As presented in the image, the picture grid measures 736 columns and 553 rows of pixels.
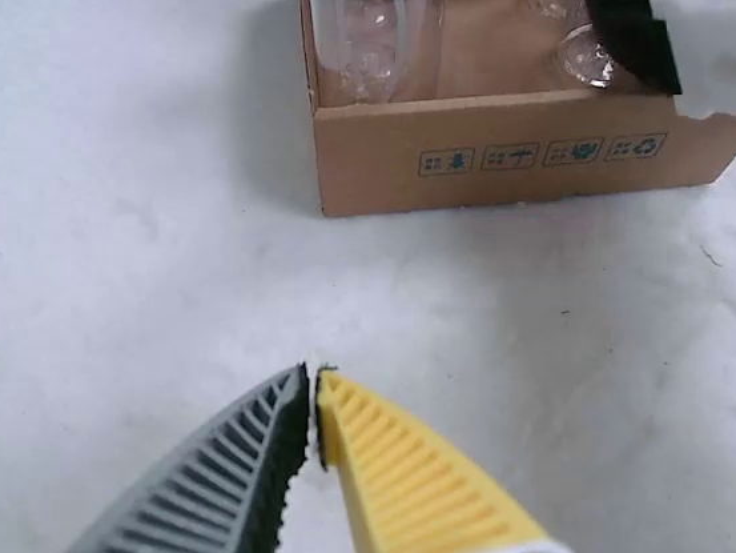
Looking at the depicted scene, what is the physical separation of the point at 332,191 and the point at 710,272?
0.455 ft

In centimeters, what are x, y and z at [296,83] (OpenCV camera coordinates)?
(-3.3, -8.9, 27.5)

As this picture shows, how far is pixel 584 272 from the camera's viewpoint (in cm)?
22.0

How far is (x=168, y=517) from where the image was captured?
0.276ft

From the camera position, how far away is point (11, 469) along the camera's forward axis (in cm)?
18.3

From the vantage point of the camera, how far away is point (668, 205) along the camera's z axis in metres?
0.23

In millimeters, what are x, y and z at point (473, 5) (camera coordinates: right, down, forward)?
(51, -132, 295)

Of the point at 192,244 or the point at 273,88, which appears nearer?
the point at 192,244

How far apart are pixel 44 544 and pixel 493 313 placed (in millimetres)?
156

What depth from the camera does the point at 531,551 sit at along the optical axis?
0.08m

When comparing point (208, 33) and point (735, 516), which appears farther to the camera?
point (208, 33)

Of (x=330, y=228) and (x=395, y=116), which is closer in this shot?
(x=395, y=116)

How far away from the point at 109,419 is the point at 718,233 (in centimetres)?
22.4

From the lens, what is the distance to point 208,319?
21.0cm

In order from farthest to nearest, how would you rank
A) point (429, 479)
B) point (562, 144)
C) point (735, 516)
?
point (562, 144)
point (735, 516)
point (429, 479)

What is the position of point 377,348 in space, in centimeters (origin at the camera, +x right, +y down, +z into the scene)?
(0.3, 2.4, 20.4)

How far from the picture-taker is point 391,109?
19.1cm

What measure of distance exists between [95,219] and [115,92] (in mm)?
73

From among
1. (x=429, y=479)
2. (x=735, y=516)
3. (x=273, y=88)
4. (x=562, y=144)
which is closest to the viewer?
(x=429, y=479)

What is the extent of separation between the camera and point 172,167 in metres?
0.25

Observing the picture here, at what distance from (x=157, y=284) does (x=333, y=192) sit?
0.238 feet

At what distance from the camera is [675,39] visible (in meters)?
0.18
